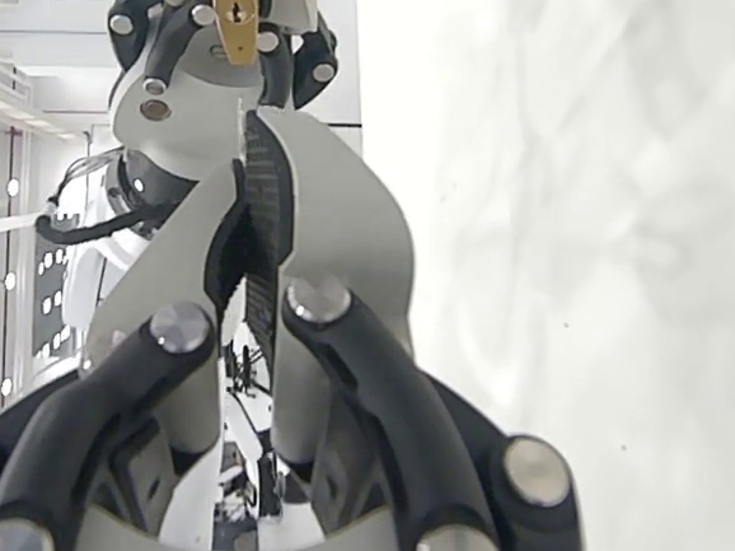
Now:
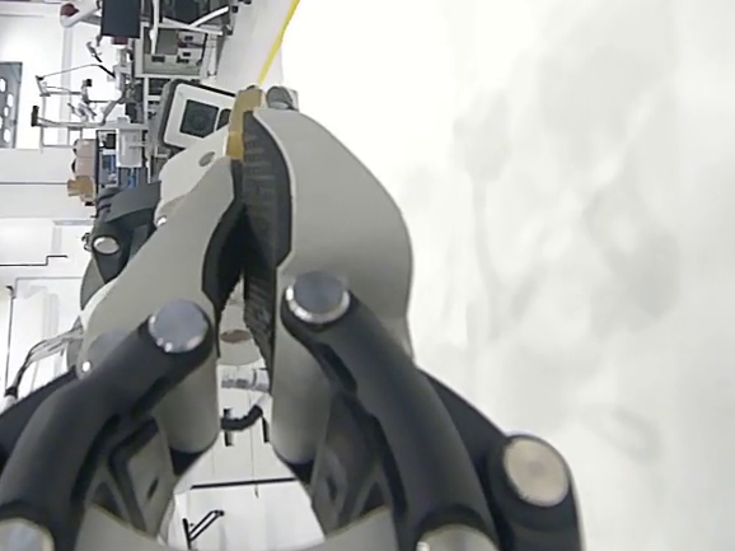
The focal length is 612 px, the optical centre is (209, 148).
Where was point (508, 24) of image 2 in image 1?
out of view
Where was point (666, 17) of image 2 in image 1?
out of view
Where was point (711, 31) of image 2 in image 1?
out of view
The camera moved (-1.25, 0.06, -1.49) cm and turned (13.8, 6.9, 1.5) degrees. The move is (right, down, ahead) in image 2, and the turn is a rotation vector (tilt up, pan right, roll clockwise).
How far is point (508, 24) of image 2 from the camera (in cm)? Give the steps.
Same point in image 1: out of view, so can't triangulate
Depth by eye ≈ 30.4 cm
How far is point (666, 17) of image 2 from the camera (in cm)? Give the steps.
Same point in image 1: out of view, so can't triangulate
Depth by eye ≈ 21.0 cm
